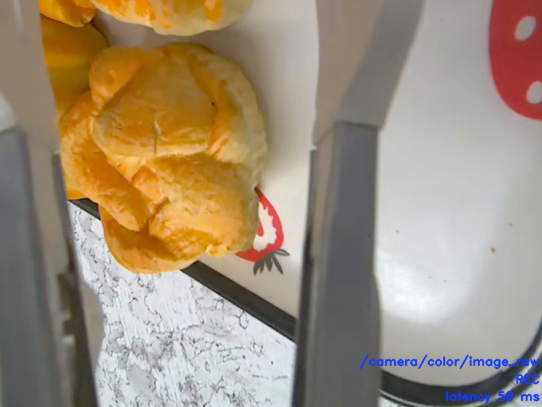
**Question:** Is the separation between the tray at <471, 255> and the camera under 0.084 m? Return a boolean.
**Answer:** False

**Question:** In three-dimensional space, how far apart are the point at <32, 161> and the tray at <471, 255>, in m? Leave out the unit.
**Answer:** 0.141

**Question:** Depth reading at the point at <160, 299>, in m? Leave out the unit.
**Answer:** 0.271

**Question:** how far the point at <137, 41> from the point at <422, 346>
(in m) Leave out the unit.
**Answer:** 0.163

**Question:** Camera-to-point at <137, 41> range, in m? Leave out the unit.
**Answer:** 0.212

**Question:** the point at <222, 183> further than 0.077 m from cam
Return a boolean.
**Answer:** True

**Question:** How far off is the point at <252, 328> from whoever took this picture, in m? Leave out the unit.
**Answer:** 0.239

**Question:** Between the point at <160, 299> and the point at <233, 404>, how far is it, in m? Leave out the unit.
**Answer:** 0.063

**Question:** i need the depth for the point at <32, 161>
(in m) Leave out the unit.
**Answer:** 0.064

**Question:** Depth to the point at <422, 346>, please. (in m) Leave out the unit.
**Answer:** 0.183

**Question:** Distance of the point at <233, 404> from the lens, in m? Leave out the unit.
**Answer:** 0.265

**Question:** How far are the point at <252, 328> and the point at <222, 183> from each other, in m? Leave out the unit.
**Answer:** 0.097

